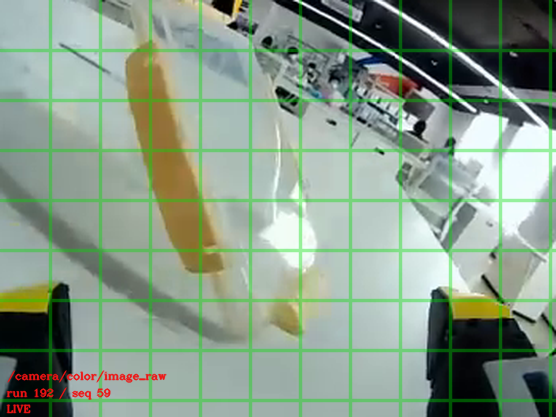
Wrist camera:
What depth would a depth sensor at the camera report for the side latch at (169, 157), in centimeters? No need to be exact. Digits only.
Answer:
14
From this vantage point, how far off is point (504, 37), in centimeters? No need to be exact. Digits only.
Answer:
321
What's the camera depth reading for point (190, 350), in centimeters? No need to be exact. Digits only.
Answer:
14
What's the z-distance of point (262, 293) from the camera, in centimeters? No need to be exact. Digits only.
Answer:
18
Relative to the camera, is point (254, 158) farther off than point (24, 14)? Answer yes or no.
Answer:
No
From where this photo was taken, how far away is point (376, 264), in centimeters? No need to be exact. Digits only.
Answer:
34
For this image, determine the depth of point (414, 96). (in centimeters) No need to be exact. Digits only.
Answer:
513
